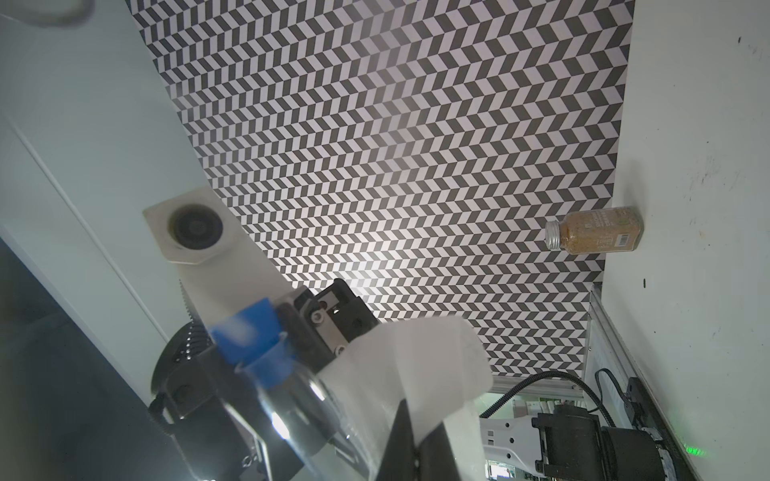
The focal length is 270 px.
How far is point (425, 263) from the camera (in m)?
0.677
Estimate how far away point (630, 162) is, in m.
0.391
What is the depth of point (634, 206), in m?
0.388
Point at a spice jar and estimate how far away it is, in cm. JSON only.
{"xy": [595, 229], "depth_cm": 38.0}
